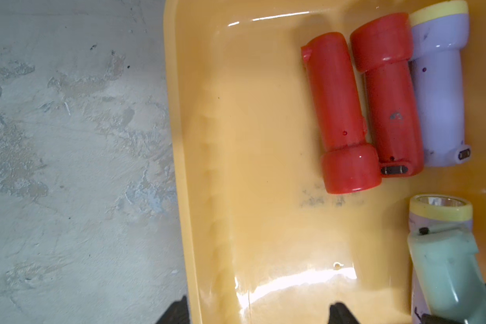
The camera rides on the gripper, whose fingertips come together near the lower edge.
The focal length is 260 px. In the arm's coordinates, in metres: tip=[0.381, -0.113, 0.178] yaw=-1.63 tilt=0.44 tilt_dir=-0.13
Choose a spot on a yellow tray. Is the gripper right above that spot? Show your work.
Yellow tray: pixel (287, 248)
Spot straight below the gripper: (257, 221)
Offset right in the picture ≈ 0.029 m
Offset up in the picture ≈ -0.025 m
Picture right, in the arm's axes = (cos(yaw), sin(yaw)) = (cos(-1.63), sin(-1.63)) = (-0.059, -0.998)
Picture up, in the arm's axes = (-sin(yaw), cos(yaw)) = (0.998, -0.059)
Move = offset right × picture right + offset up × picture up = 0.029 × (-0.059, -0.998) + (-0.025) × (0.998, -0.059) = (-0.027, -0.027) m
New position = tip + move = (0.381, -0.113) + (-0.027, -0.027) = (0.354, -0.140) m
Length of the move = √((-0.027)² + (-0.027)²) = 0.038 m
Lined up (within 0.02 m)? 0.038 ≥ 0.02, so no
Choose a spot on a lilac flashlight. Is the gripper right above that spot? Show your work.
Lilac flashlight: pixel (439, 22)
Spot straight below the gripper: (257, 221)
Offset right in the picture ≈ 0.139 m
Offset up in the picture ≈ 0.152 m
Picture right, in the arm's axes = (cos(yaw), sin(yaw)) = (cos(-1.63), sin(-1.63)) = (-0.059, -0.998)
Picture up, in the arm's axes = (-sin(yaw), cos(yaw)) = (0.998, -0.059)
Move = offset right × picture right + offset up × picture up = 0.139 × (-0.059, -0.998) + 0.152 × (0.998, -0.059) = (0.143, -0.148) m
New position = tip + move = (0.381, -0.113) + (0.143, -0.148) = (0.524, -0.261) m
Length of the move = √(0.143² + (-0.148)²) = 0.206 m
Lined up (within 0.02 m)? 0.206 ≥ 0.02, so no
